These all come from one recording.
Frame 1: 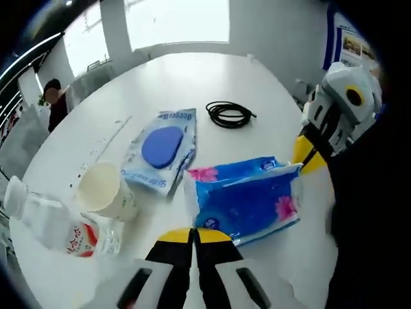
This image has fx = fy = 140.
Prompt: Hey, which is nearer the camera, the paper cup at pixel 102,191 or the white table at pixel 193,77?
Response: Of the two, the paper cup at pixel 102,191 and the white table at pixel 193,77, the one nearest the camera is the paper cup.

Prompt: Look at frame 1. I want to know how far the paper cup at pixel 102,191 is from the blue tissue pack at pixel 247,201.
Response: The paper cup at pixel 102,191 and the blue tissue pack at pixel 247,201 sit about 167 millimeters from each other.

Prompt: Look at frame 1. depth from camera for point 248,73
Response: Relative to the camera, point 248,73 sits at a depth of 615 millimeters.

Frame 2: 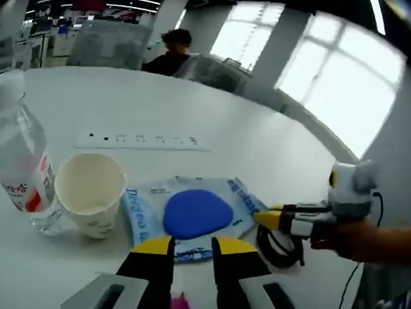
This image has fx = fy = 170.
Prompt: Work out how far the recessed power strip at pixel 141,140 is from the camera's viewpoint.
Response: The distance from the camera to the recessed power strip at pixel 141,140 is 331 millimeters.

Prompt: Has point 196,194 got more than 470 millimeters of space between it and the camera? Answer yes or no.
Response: no

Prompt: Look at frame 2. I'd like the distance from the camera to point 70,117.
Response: Looking through the camera, point 70,117 is about 299 millimeters away.

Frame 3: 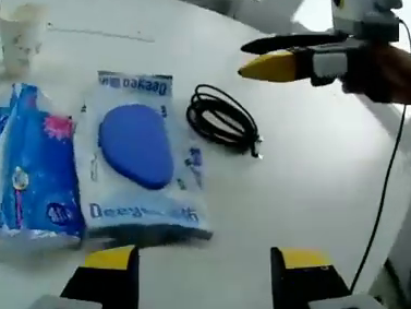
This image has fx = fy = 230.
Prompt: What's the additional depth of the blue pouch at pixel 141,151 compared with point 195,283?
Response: The additional distance from the camera to the blue pouch at pixel 141,151, beyond point 195,283, is 40 millimeters.

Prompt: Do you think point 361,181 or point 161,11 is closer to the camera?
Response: Of point 361,181 and point 161,11, the lower depth value goes to point 361,181.

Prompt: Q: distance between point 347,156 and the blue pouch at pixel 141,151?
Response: Going straight from point 347,156 to the blue pouch at pixel 141,151 covers 453 millimeters.

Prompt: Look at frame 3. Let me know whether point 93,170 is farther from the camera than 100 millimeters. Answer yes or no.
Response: yes

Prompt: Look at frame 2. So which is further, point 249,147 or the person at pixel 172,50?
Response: Comparing the person at pixel 172,50 and point 249,147, the more distant object is the person at pixel 172,50.

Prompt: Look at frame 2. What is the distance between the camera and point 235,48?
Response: The camera sees point 235,48 at a depth of 3452 millimeters.

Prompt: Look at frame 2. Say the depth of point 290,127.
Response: The distance between the lens and point 290,127 is 898 millimeters.

